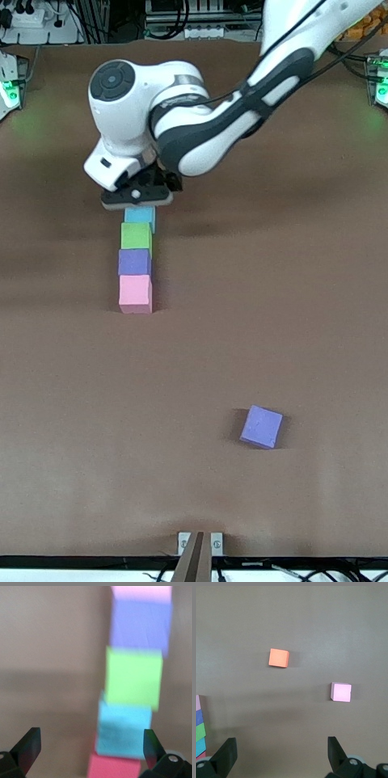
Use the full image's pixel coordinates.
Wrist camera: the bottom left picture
Query: What vertical correction in the tool frame aligns the tool tip with the red block at pixel (x=113, y=769)? Report lengths in meters. Roughly is fine. Answer in a sentence.
Result: The up/down move of the end effector in its own frame that lines it up with the red block at pixel (x=113, y=769) is 0.06 m down.
Query: Exercise: find the lateral displacement from the fingertips to the red block at pixel (x=113, y=769). Report lengths in meters. Roughly is fine. Answer in a sentence.
Result: Centering the tool tip on the red block at pixel (x=113, y=769) calls for a sideways translation of 0.02 m to the right.
Query: How much approach distance remains between the fingertips and the red block at pixel (x=113, y=769)? Report lengths in meters. Roughly is fine. Answer in a sentence.
Result: Looking down the gripper's axis, the fingertips are behind the red block at pixel (x=113, y=769) by 0.04 m.
